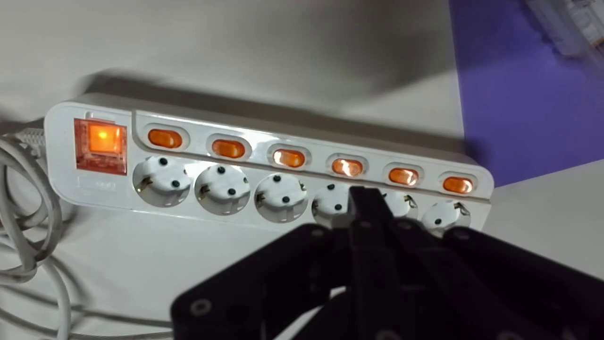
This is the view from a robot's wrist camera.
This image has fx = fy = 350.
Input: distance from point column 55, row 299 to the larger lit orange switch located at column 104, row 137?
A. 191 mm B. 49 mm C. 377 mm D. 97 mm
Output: A. 191 mm
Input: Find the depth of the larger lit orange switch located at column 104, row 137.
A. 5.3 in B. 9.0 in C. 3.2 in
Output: B. 9.0 in
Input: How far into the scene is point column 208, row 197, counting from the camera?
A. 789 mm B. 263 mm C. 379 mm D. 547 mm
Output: B. 263 mm
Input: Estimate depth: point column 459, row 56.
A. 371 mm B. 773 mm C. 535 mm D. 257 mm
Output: D. 257 mm
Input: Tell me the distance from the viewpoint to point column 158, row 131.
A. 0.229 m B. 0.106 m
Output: A. 0.229 m
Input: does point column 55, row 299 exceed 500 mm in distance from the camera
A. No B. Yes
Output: A. No
